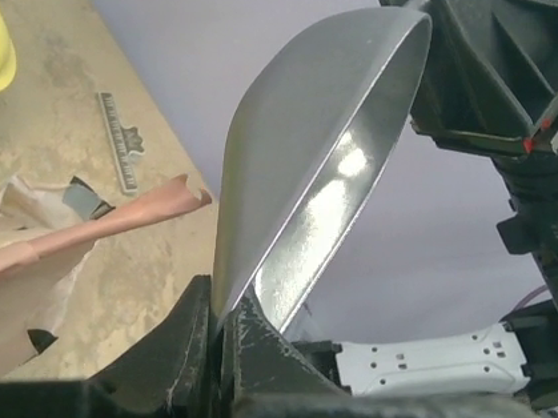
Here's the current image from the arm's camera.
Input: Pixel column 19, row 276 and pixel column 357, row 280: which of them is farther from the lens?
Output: Pixel column 357, row 280
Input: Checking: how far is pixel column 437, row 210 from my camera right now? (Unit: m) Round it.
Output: 0.77 meters
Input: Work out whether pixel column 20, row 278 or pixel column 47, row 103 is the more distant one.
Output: Pixel column 47, row 103
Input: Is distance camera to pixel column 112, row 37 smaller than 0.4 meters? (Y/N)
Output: N
